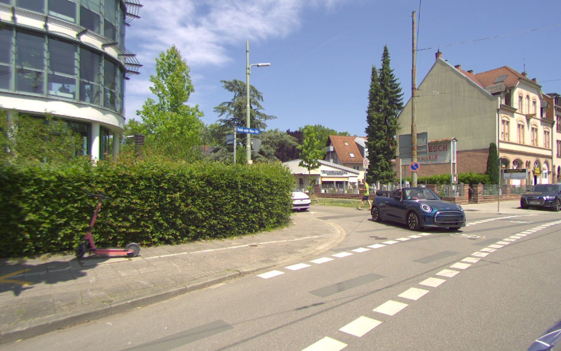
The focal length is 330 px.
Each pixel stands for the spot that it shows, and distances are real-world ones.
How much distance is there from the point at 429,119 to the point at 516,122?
8.82m

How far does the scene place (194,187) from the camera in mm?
8044

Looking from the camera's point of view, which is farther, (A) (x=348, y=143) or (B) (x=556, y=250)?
(A) (x=348, y=143)

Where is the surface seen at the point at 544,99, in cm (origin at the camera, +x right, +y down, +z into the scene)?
(3385, -941, 4191)

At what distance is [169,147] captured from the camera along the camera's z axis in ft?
44.5

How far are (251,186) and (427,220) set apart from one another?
555 centimetres

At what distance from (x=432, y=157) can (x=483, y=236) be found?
16755 mm

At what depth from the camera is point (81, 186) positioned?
6.67 m

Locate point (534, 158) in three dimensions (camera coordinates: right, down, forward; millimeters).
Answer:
(29989, -1857, 38520)

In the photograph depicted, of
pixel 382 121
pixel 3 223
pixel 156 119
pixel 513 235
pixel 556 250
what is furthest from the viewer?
pixel 382 121

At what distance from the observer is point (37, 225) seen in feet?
20.5

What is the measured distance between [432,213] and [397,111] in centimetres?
3560

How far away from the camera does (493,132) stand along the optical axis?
3401 centimetres

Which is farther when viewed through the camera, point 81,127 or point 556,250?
point 81,127

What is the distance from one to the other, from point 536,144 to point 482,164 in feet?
32.4

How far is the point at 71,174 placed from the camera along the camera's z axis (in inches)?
259

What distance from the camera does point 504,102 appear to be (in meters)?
35.3

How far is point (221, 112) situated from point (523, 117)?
2104 inches

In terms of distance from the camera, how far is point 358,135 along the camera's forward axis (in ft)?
237

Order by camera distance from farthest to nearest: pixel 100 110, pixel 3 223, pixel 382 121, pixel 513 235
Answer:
1. pixel 382 121
2. pixel 100 110
3. pixel 513 235
4. pixel 3 223

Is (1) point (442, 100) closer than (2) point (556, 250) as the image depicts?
No

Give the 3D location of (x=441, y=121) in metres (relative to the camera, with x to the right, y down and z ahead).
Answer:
(19.09, -6.10, 38.71)

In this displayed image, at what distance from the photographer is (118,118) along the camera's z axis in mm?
16142
